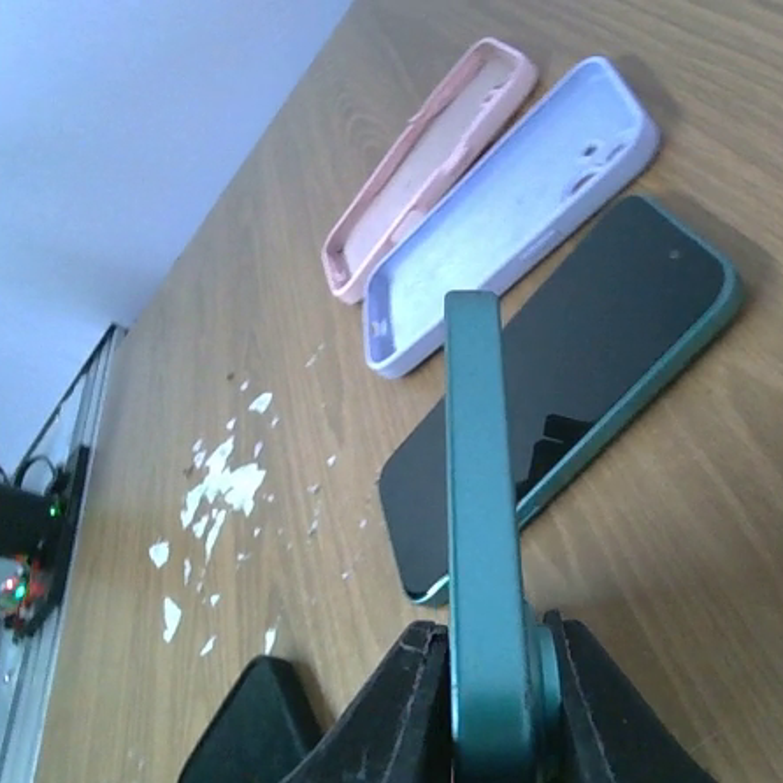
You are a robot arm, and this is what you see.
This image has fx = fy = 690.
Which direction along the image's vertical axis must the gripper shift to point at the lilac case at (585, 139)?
Up.
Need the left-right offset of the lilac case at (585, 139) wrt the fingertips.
Right 3.5 centimetres.
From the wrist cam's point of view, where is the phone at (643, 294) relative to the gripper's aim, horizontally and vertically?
Right 4.4 centimetres; up 1.6 centimetres.
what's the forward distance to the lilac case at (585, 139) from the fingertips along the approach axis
22.2 centimetres.
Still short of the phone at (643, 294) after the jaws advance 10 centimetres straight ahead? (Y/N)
Y.
